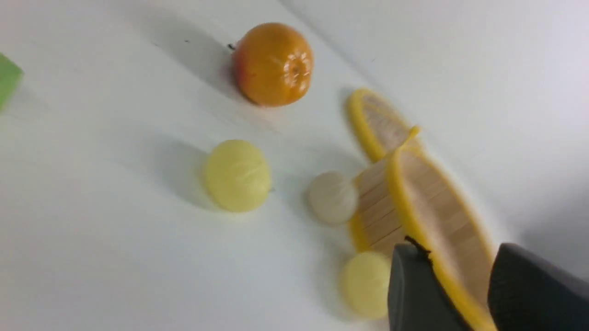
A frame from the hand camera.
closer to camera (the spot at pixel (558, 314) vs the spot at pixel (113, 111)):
the spot at pixel (558, 314)
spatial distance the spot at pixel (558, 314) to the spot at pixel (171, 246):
0.206 m
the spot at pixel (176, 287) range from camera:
0.232 m
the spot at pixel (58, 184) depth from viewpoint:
0.217 m
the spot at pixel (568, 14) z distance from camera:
0.742 m
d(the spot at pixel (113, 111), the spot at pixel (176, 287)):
0.127 m
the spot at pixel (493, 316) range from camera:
0.111 m
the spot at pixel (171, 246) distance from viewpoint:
0.246 m
